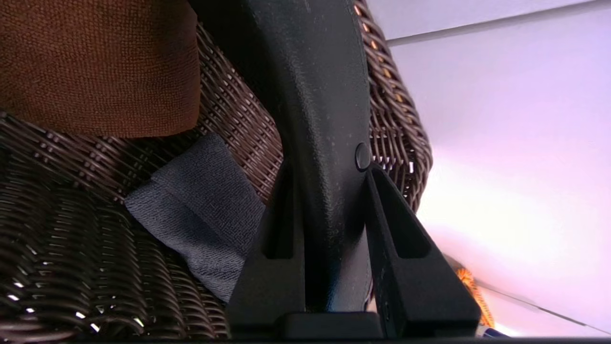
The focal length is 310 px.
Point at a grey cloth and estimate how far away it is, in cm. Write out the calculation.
Location: (198, 207)
Edge pixels: (176, 250), (246, 178)
Apparent size = √((246 - 176)² + (250 - 178)²) = 100 px
Real size ≈ 5.6 cm
Depth = focal length · real size / apparent size = 310 · 5.6 / 100 = 17.4 cm
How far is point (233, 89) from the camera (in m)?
0.219
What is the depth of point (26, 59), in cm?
10.5
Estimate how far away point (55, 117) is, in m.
0.120
